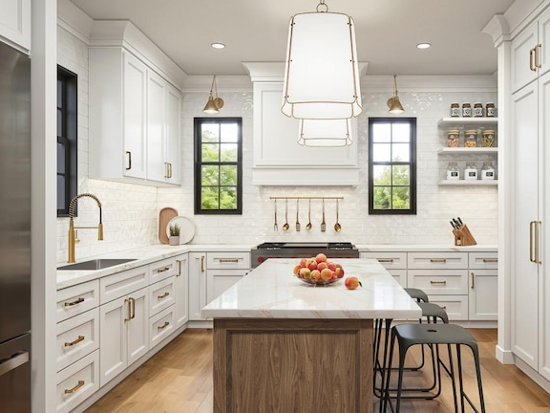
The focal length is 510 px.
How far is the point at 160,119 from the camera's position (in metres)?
5.18

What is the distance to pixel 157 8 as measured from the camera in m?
4.00

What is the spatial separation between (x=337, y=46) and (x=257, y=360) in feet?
4.54

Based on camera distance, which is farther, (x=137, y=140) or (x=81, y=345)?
(x=137, y=140)

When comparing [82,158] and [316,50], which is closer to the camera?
[316,50]

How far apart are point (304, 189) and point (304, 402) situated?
3.92 m

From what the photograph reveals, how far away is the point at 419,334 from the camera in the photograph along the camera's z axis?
2.28 metres

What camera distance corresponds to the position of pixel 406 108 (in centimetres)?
562

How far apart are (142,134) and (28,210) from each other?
2.40 m

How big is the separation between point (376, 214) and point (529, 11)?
8.86 ft

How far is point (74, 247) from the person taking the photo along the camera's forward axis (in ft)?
12.4

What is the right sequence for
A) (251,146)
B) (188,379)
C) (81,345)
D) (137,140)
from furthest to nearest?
(251,146) → (137,140) → (188,379) → (81,345)

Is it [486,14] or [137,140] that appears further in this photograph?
[137,140]

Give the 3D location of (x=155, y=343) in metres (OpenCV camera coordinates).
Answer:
(-0.98, 1.14, 4.27)

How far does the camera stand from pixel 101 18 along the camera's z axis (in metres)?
4.25

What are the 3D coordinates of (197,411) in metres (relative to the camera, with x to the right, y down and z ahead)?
(-0.46, 1.24, 3.06)

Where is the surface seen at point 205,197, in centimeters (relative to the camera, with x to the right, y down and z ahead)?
(-76, -9, 588)

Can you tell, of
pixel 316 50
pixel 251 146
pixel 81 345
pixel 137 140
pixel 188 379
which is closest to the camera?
pixel 316 50

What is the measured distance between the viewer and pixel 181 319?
5.03 m

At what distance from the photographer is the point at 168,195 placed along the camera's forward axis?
5849 millimetres

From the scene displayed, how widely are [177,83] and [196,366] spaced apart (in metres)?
3.09

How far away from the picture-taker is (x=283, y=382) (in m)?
1.96

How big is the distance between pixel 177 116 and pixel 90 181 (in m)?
1.61
